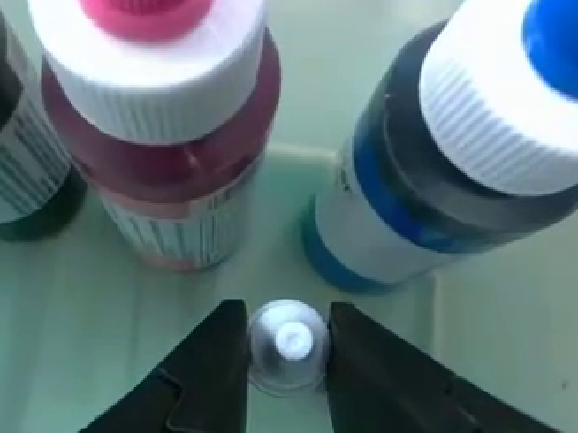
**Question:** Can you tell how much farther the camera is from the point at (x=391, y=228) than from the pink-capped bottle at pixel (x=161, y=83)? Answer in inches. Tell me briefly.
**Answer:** Approximately 1.4in.

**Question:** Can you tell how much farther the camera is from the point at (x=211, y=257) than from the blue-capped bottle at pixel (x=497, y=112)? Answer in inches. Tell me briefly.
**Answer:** Approximately 2.7in.

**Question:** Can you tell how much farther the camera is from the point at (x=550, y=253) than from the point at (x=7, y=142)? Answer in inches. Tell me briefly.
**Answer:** Approximately 2.8in.

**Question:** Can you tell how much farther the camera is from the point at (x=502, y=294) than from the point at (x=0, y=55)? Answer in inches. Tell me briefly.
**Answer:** Approximately 3.1in.

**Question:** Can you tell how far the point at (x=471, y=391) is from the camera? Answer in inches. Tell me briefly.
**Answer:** 2.8in.

